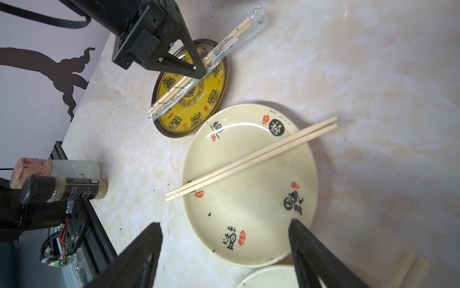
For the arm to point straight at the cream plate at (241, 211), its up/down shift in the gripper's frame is 5.4cm down.
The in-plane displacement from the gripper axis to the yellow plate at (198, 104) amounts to 4.0cm to the left and 2.2cm up.
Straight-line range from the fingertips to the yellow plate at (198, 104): 18.1cm.
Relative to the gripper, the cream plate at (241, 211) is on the right.
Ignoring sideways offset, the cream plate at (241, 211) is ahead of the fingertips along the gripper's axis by 5.9cm.
